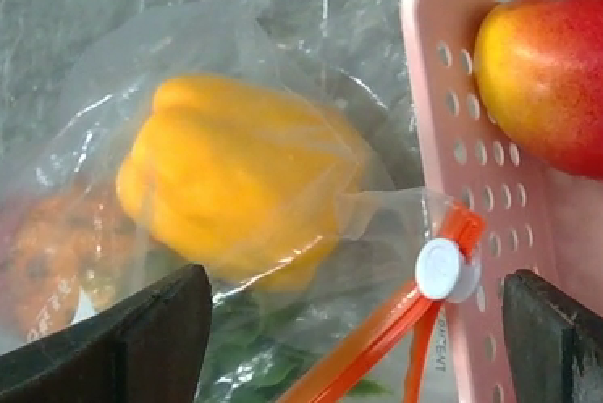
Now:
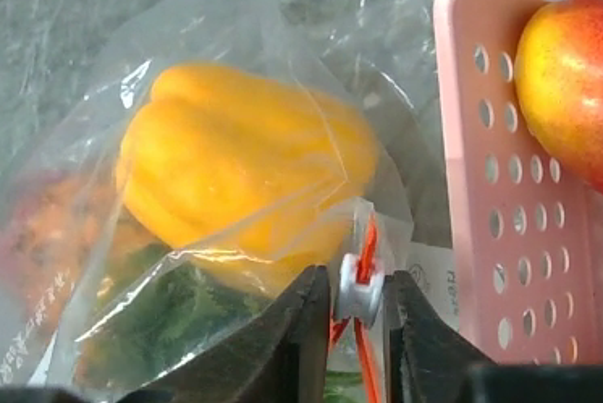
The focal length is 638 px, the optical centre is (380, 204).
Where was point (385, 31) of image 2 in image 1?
[349, 39]
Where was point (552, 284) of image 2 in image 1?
[519, 256]
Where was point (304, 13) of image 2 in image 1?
[269, 27]
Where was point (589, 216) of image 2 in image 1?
[548, 196]
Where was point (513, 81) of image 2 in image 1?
[473, 74]
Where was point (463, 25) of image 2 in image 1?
[427, 25]
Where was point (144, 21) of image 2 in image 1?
[110, 44]
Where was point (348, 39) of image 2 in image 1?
[314, 49]
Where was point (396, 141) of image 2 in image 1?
[365, 142]
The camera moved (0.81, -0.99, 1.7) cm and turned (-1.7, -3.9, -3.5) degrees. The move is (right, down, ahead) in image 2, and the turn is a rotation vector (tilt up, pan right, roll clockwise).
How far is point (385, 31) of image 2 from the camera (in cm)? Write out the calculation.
Match in image 1: (349, 39)
Lens distortion: small
Without the rotation = (349, 39) rotated by (1.7, 3.9, 3.5) degrees = (403, 18)
Disparity in x = 403 − 385 = 18 px
Pixels from centre = 403 − 380 = 23 px
Depth = (focal length × move right − pixels from centre × move ahead) ÷ disparity = (638 × 0.81 − 23 × 1.7) ÷ 18 = (516.78 − 39.1) ÷ 18 = 477.68 ÷ 18 = 26.5 cm
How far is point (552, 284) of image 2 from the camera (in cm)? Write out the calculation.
Match in image 1: (519, 256)
Lens distortion: small
Without the rotation = (519, 256) rotated by (1.7, 3.9, 3.5) degrees = (562, 248)
Disparity in y = 248 − 284 = -36 px
Pixels from centre = 248 − 204 = 44 px
Depth = (focal length × move down − pixels from centre × move ahead) ÷ disparity = (638 × (-0.99) − 44 × 1.7) ÷ (-36) = (-631.62 − 74.8) ÷ (-36) = -706.42 ÷ (-36) = 19.6 cm
